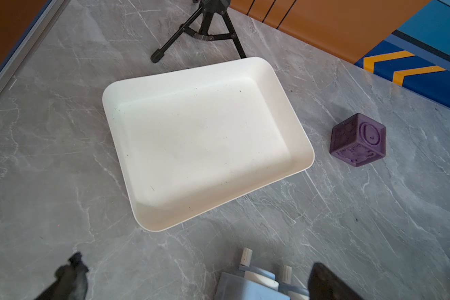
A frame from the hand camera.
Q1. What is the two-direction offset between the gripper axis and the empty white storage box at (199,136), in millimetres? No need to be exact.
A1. Left by 2 mm / down by 58 mm.

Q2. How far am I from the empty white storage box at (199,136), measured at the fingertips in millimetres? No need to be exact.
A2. Approx. 263 mm.

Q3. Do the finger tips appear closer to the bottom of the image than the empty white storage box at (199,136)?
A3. Yes.

